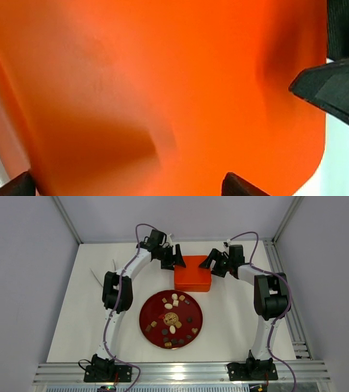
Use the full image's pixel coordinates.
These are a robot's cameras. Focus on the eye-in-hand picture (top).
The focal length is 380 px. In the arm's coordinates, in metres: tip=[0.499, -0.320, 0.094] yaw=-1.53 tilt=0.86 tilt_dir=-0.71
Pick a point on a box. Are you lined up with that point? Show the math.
Box: at (146, 75)
Spot straight below the gripper: (123, 179)
Error right in the image ≈ 0.011 m
Error up in the image ≈ 0.040 m
Image right, in the arm's axes = (cos(yaw), sin(yaw)) = (cos(-1.53), sin(-1.53)) = (0.041, -0.999)
Image up, in the arm's axes = (-sin(yaw), cos(yaw)) = (0.999, 0.041)
Move = error right · image right + error up · image up = 0.011 · (0.041, -0.999) + 0.040 · (0.999, 0.041) = (0.040, -0.009) m
Goal = tip + move = (0.499, -0.320) + (0.040, -0.009) = (0.539, -0.329) m
Distance to move = √(0.040² + (-0.009)²) = 0.041 m
Lined up (within 0.02 m)? 0.041 ≥ 0.02, so no
